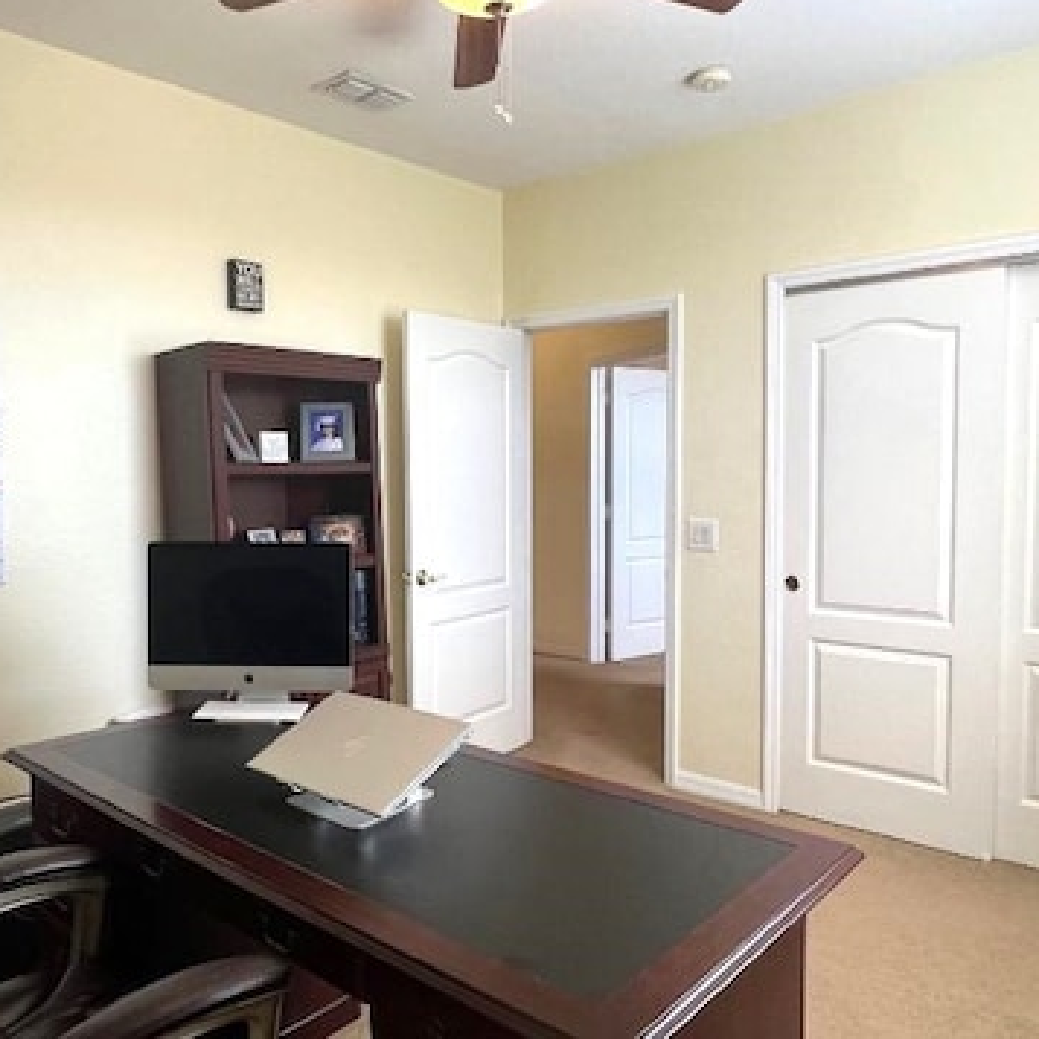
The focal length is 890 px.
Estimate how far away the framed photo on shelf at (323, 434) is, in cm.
320.1
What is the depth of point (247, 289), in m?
3.188
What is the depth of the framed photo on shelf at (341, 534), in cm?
325.9
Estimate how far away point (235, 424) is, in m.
2.945
